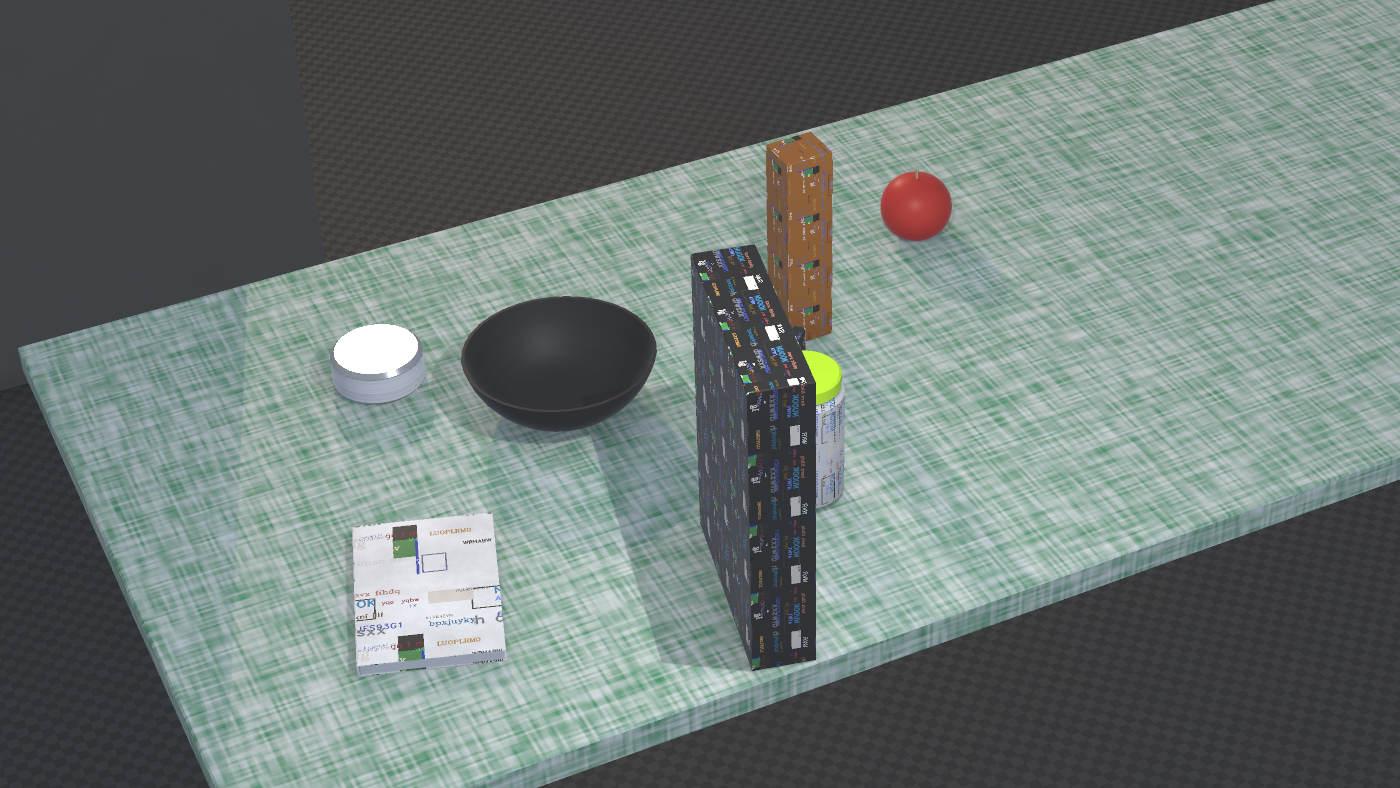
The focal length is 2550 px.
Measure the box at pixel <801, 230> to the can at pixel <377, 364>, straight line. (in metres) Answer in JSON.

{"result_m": 0.40}

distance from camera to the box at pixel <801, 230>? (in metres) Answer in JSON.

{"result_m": 2.30}

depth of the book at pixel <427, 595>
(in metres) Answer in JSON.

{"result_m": 2.09}

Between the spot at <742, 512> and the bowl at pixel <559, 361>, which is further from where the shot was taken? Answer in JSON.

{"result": "bowl at pixel <559, 361>"}

